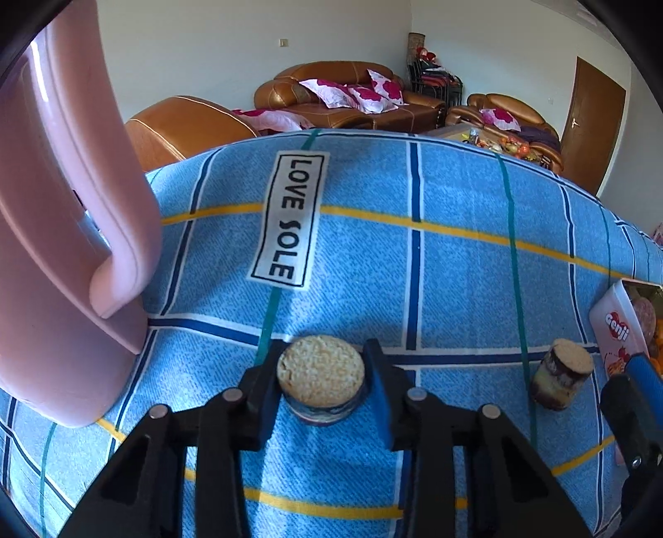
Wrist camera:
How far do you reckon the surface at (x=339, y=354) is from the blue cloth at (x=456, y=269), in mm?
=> ~94 mm
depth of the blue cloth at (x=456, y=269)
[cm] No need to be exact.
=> ~14 cm
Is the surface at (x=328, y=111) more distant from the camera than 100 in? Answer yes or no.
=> no
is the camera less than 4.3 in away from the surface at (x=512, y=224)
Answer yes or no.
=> no
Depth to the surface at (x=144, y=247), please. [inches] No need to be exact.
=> ~3 in
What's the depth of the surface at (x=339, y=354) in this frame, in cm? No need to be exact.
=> ~10 cm
